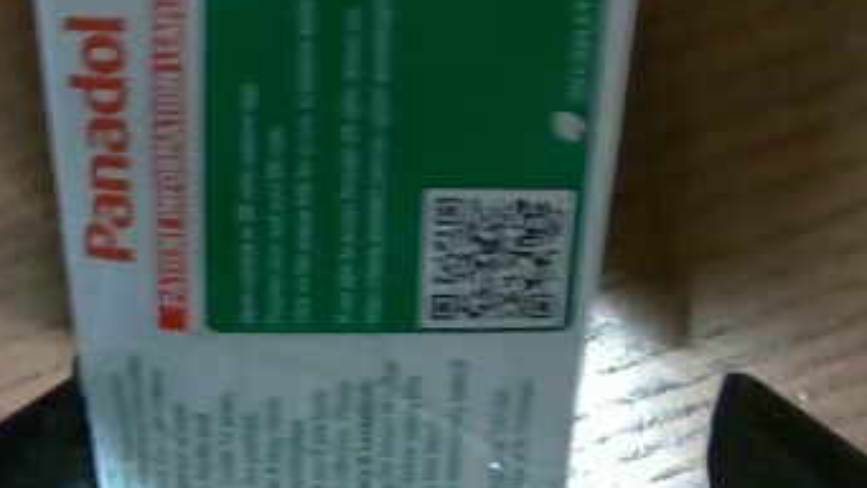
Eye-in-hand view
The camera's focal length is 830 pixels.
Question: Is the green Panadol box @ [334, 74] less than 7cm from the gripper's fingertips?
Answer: yep

